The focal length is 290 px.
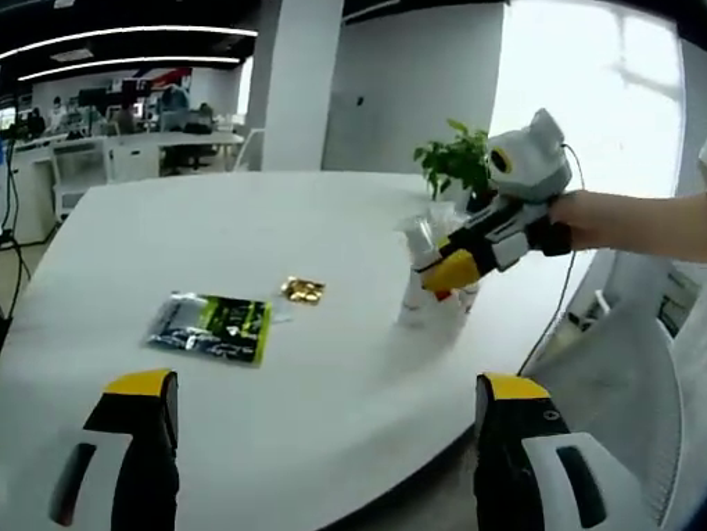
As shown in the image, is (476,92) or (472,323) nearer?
(472,323)

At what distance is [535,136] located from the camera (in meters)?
0.201

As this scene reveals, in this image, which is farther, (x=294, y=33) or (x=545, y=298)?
(x=294, y=33)

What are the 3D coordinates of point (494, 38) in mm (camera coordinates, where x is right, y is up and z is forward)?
(1374, 2040, 1866)

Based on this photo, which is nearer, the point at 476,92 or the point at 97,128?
the point at 476,92

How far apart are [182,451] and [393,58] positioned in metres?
3.659

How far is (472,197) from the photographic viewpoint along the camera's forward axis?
3.744ft

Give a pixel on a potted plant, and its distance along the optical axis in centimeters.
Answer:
[455,164], 100.1 centimeters

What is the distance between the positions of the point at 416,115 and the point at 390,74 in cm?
66.6

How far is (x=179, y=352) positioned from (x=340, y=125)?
152.72 inches

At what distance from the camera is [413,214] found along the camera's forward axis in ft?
3.145

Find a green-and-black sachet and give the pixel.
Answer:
(211, 326)

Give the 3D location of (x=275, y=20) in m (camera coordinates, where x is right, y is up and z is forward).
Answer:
(-0.730, 2.450, 2.098)

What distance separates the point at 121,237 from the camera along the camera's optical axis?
1.610 ft

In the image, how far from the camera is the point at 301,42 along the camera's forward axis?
2305 millimetres

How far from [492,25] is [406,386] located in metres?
3.059

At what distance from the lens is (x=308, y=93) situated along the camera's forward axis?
8.756 ft

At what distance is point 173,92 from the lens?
3.232m

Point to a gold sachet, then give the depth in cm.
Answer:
(304, 289), 47.3 cm

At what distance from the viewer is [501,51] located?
6.186ft
